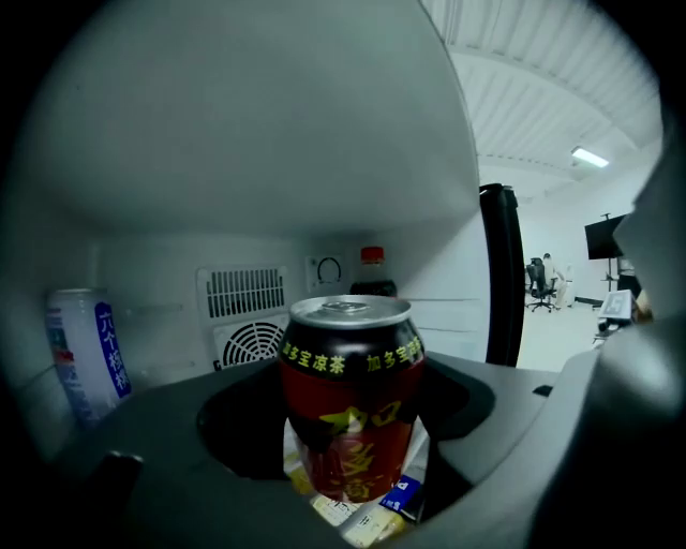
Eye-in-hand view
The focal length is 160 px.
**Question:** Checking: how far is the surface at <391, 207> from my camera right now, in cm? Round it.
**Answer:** 14 cm

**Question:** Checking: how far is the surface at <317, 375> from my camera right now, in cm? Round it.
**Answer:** 8 cm

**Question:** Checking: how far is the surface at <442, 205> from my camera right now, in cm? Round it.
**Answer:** 14 cm

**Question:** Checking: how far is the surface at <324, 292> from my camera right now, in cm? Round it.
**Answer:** 25 cm

